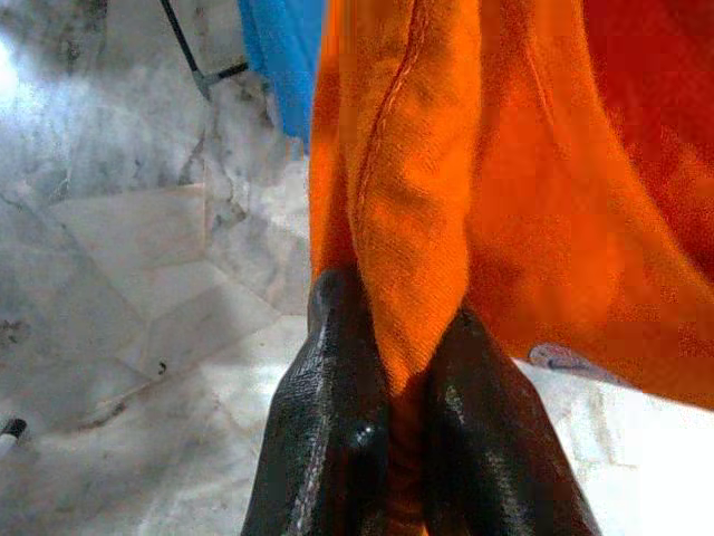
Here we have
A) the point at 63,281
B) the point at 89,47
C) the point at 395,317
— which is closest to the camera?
the point at 395,317

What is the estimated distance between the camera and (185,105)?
1.126 m

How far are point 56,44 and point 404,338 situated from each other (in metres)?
1.593

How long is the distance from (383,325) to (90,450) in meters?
0.879

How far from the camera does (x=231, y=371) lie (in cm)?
80.8

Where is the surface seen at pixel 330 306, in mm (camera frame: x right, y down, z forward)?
(-4, 6, 68)

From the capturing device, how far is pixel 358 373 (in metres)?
0.060

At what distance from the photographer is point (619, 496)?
0.726m

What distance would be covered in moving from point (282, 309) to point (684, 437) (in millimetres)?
742

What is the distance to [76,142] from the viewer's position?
106.7cm

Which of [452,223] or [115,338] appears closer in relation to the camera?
[452,223]

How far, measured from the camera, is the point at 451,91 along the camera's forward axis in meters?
0.066

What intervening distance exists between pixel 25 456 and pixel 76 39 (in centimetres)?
110.8

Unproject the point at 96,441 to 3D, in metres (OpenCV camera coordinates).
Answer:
(-0.446, 0.300, 0.760)

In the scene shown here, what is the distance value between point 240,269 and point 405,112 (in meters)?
0.867

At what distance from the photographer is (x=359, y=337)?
64mm

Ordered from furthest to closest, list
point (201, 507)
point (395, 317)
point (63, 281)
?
point (63, 281) → point (201, 507) → point (395, 317)

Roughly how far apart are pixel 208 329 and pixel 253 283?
0.400ft

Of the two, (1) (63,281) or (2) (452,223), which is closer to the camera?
(2) (452,223)

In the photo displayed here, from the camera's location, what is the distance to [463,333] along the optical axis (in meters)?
0.065

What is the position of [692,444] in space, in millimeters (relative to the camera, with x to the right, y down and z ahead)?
(569, 310, 767)

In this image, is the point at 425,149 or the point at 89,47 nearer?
the point at 425,149

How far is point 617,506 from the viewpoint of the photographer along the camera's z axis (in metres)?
0.719
